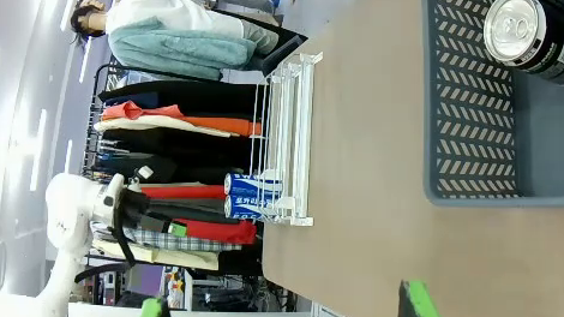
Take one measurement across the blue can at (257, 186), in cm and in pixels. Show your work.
Physical size ≈ 14.0 cm
Edge pixels: (224, 183), (281, 189)
Size in the image = √((281 − 224)² + (189 − 183)²) = 57 px
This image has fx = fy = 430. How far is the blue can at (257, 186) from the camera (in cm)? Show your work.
Depth = focal length × physical size / size in the image = 430 × 14.0 / 57 = 105.6 cm
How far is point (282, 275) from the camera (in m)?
1.008
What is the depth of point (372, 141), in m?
0.713
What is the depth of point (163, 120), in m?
1.745
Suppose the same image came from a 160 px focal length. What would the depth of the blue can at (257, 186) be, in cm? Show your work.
Depth = focal length × physical size / size in the image = 160 × 14.0 / 57 = 39.3 cm
